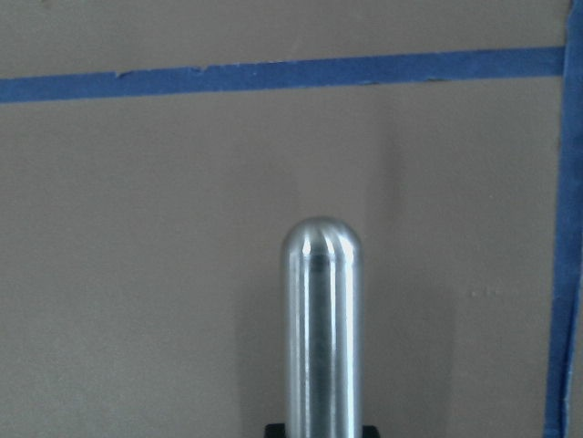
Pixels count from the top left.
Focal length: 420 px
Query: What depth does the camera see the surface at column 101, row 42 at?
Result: The camera is 16.4 cm from the surface at column 101, row 42.
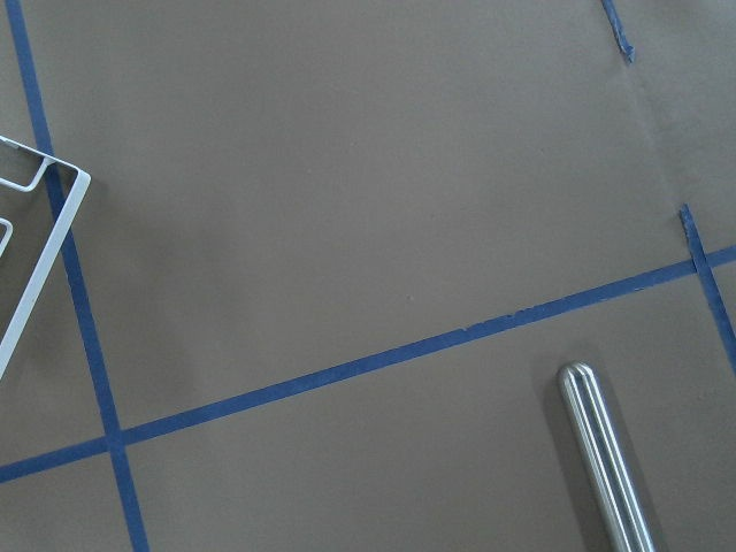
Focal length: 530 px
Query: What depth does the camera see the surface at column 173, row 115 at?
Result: The camera is 36.5 cm from the surface at column 173, row 115.
